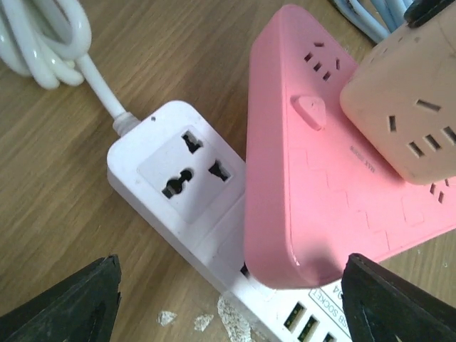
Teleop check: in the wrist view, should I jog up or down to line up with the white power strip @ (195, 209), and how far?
up: 0.5 cm
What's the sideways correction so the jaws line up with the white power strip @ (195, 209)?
left: 1.5 cm
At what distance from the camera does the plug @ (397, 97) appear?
10.2 cm
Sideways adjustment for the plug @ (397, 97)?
right: 6.2 cm
